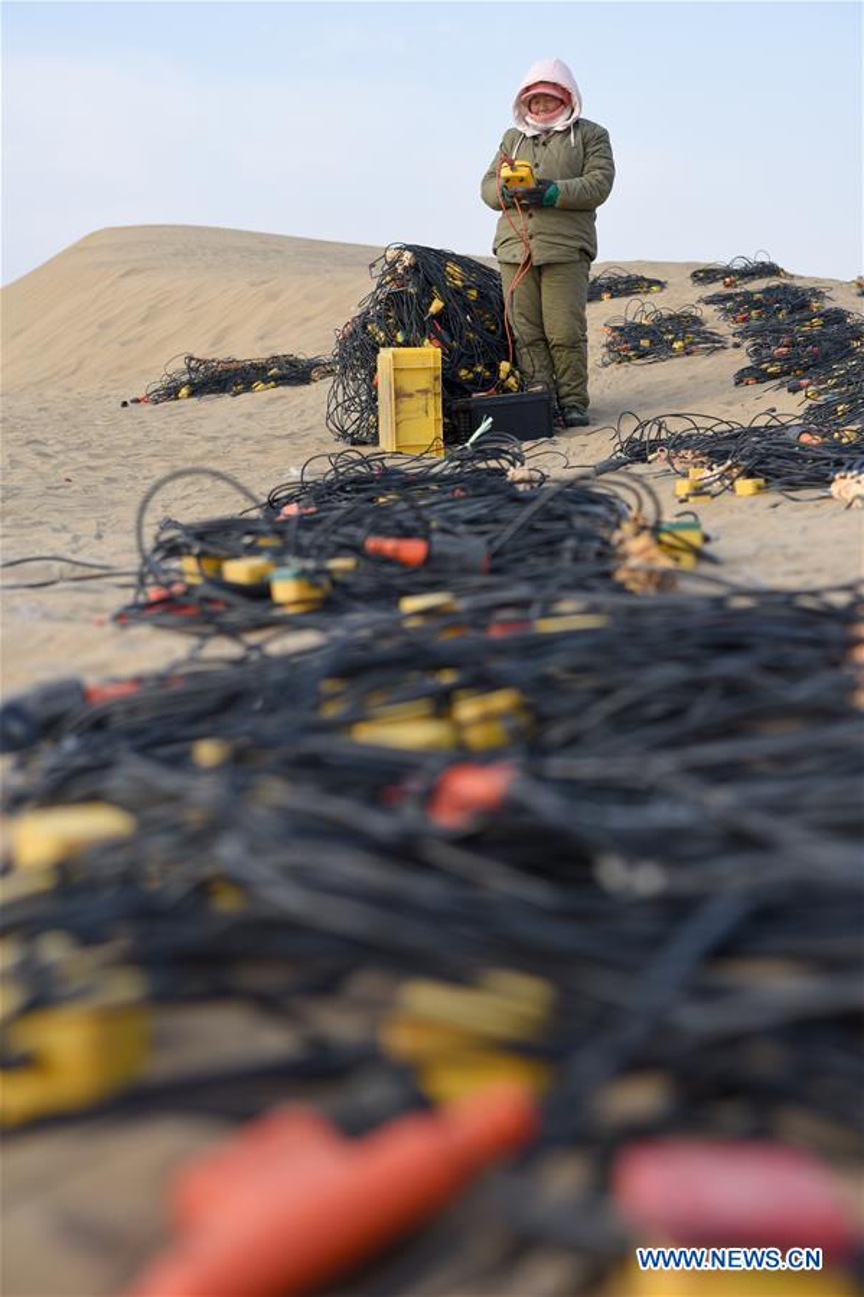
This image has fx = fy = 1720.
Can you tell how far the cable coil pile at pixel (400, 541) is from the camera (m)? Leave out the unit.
4.76
